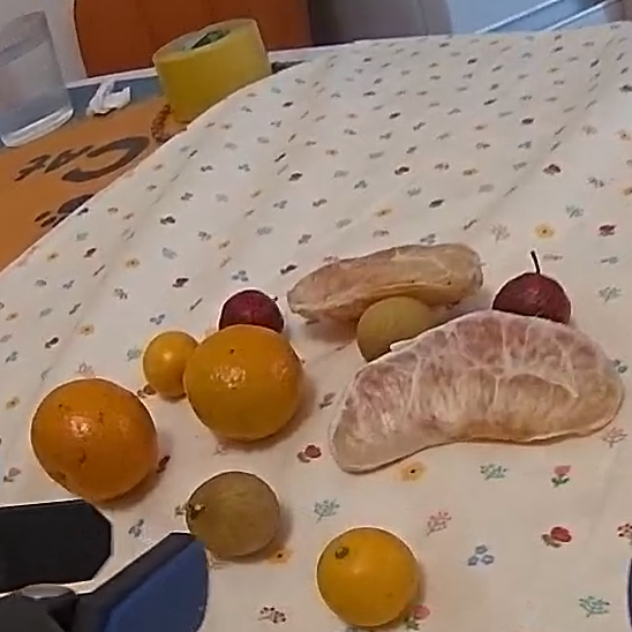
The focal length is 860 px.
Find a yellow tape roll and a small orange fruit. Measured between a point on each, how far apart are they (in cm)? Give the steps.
Yellow tape roll: pixel (208, 62), depth ≈ 56.4 cm
Small orange fruit: pixel (163, 365), depth ≈ 31.0 cm
Difference in the image plane ≈ 20.9 cm
Depth difference = 56.4 - 31.0 = 25.4 cm
Straight-line distance = sqrt(difference in the image plane^2 + depth difference^2) = sqrt(20.9^2 + 25.4^2) = 32.9 cm
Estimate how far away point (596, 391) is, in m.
0.253
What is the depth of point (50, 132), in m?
0.684
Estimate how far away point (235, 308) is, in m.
0.322
